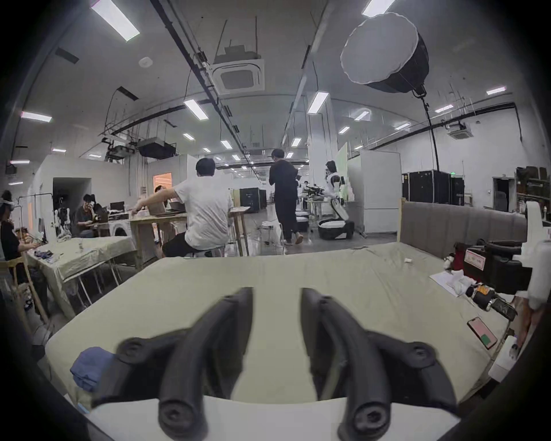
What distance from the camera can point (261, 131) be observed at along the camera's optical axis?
7.557 m

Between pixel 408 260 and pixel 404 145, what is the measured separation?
26.003 feet

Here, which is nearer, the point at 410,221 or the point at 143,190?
the point at 410,221

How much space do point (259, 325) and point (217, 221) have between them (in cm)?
111.8

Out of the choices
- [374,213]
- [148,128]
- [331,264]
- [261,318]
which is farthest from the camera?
[148,128]

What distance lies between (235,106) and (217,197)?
643.9cm

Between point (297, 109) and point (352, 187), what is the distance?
15.401ft

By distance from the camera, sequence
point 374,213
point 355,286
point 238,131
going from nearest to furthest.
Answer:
point 355,286 < point 374,213 < point 238,131

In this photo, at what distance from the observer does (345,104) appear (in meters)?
5.454

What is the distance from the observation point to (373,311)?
1.518 feet

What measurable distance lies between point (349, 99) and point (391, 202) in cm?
517.0

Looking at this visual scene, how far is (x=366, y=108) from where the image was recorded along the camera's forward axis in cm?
546.7

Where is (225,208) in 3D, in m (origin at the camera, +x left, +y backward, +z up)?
(0.476, -1.481, 0.119)

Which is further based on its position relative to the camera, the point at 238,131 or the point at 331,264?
the point at 238,131

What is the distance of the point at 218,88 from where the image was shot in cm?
248.3

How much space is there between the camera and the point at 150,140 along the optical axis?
14.659 feet

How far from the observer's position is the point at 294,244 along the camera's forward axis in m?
2.944

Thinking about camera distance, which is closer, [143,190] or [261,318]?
[261,318]

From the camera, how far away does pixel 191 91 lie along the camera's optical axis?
3522mm

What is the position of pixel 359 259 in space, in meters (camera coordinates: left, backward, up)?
(-0.529, -0.933, -0.243)

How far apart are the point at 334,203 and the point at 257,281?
267.7 cm

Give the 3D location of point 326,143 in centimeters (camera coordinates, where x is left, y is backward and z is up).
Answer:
(-192.0, -559.1, 295.6)

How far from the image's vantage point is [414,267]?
0.691m
